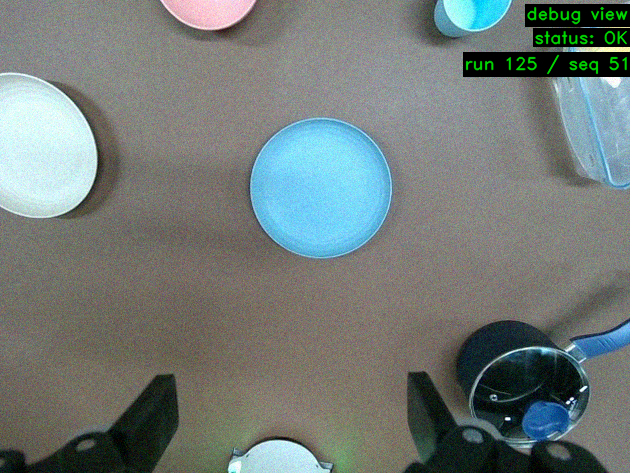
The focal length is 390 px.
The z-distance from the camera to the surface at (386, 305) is 61.9 cm.
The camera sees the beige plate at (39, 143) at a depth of 56.4 cm.
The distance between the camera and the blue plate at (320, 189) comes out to 57.2 cm.
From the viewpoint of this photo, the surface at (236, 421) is 69.0 cm away.
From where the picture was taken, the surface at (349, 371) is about 65.3 cm away.
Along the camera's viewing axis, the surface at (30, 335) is 66.2 cm out.
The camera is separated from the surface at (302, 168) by 56.6 cm.
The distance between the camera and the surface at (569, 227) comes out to 57.4 cm.
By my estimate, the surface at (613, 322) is 60.9 cm from the camera.
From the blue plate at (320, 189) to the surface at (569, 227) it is 37.5 cm.
